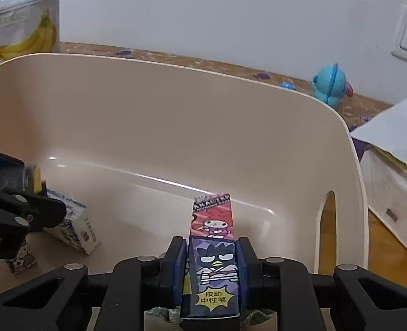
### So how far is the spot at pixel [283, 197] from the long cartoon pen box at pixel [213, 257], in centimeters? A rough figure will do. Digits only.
17

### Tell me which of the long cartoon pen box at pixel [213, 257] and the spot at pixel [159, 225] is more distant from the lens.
spot at pixel [159, 225]

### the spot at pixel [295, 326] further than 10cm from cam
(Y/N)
N

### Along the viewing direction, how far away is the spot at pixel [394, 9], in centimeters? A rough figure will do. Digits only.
42

